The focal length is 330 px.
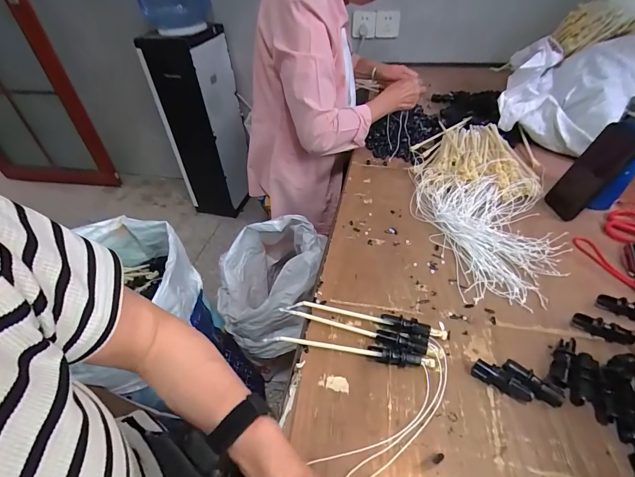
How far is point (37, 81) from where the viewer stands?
1.410 meters

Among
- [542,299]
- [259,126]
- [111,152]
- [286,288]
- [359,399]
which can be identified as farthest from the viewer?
[111,152]

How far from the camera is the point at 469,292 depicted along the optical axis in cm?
50.8

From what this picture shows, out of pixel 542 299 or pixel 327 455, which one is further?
pixel 542 299

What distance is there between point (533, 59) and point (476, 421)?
0.825 metres

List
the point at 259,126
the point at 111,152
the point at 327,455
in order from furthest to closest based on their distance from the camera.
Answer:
the point at 111,152 > the point at 259,126 > the point at 327,455

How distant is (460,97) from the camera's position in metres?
1.030

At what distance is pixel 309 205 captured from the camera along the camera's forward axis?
36.85 inches

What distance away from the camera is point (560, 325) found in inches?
18.37

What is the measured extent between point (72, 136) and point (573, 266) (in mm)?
1985

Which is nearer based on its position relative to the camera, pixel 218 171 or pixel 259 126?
pixel 259 126

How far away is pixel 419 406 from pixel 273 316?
44.4 cm

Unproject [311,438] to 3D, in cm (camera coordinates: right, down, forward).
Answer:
(-0.7, 22.5, 37.4)

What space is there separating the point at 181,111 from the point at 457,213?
108.9 cm

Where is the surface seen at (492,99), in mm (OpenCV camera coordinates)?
(489, -390, 930)

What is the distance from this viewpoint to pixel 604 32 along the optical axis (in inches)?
35.92

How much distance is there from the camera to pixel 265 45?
0.663 m

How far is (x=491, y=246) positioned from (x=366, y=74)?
69.9 centimetres

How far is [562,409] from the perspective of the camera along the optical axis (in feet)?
1.271

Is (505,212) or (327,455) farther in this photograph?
(505,212)

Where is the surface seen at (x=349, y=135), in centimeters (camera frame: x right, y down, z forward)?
(7.2, -23.2, 74.8)

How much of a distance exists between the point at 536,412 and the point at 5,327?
0.497 meters

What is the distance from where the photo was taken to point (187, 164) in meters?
1.420
